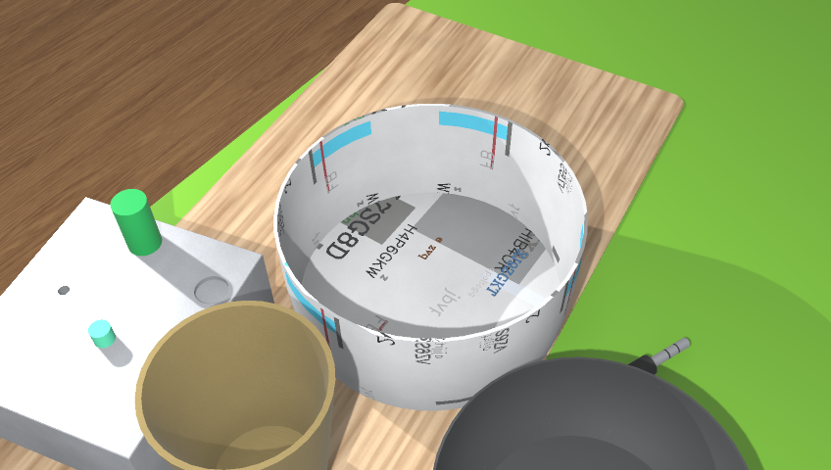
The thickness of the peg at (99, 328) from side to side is 1.2 cm.
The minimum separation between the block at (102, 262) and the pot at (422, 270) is 1.1 cm.
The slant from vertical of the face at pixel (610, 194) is 90°.
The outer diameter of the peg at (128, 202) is 2.0 cm.
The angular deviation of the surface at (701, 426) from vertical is 8°.
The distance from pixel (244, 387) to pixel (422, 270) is 14.8 cm.
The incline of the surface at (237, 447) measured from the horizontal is 0°.
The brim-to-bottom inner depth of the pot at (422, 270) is 7.7 cm.
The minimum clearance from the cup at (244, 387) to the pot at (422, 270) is 2.2 cm.
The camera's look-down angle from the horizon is 51°.
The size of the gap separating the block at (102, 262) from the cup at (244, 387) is 1.1 cm.
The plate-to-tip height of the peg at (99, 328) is 1.0 cm.
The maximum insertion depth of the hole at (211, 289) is 0.3 cm.
